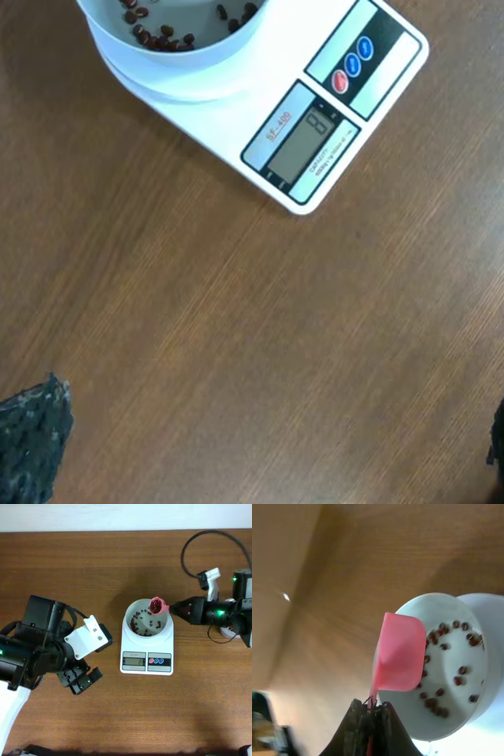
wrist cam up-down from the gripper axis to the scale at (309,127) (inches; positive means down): -0.5
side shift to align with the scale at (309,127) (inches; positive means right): 0.5
